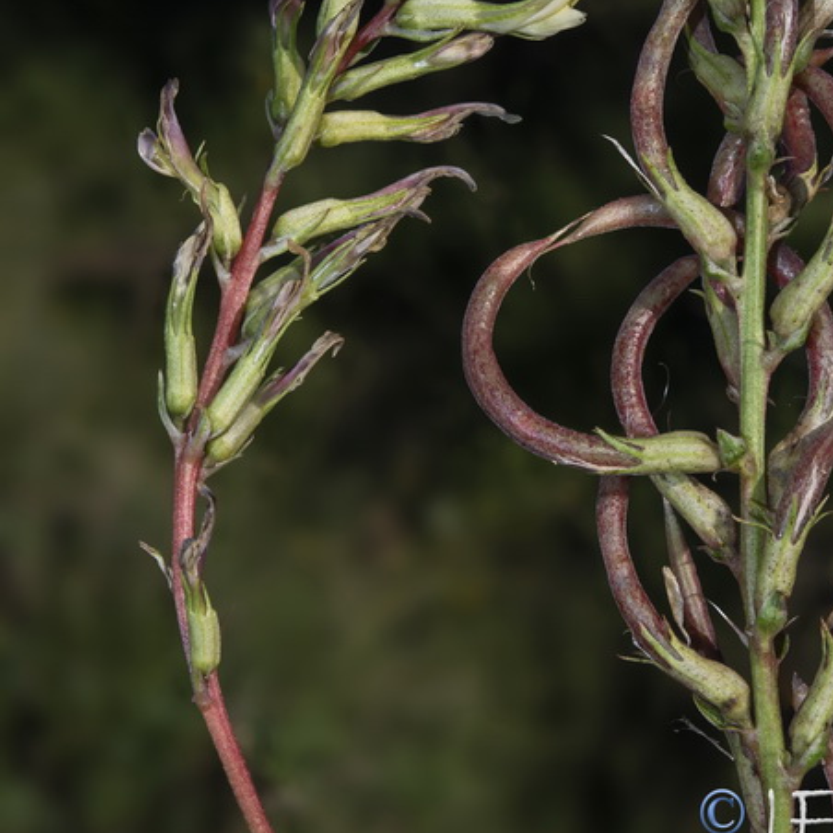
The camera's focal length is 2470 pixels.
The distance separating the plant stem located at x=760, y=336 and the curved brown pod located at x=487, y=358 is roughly 24 millimeters.
